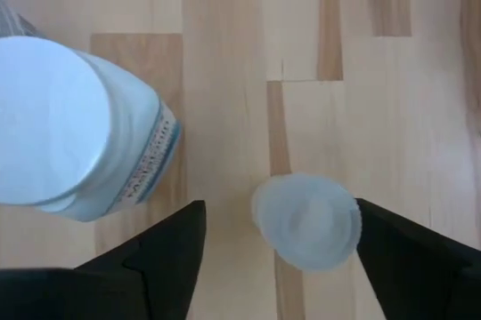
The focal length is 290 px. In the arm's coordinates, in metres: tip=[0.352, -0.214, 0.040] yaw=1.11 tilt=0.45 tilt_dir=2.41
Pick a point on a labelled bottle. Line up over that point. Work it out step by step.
Labelled bottle: pixel (57, 129)
Spot straight below the gripper: (262, 207)
Offset right in the image ≈ -0.059 m
Offset up in the image ≈ 0.022 m
Image right, in the arm's axes = (cos(yaw), sin(yaw)) = (cos(1.11), sin(1.11)) = (0.445, 0.896)
Image up, in the arm's axes = (-sin(yaw), cos(yaw)) = (-0.896, 0.445)
Move = offset right × image right + offset up × image up = -0.059 × (0.445, 0.896) + 0.022 × (-0.896, 0.445) = (-0.046, -0.043) m
Goal = tip + move = (0.352, -0.214) + (-0.046, -0.043) = (0.306, -0.257) m
Distance to move = √((-0.046)² + (-0.043)²) = 0.063 m
Lined up before moving (within 0.02 m)? 0.063 ≥ 0.02, so no
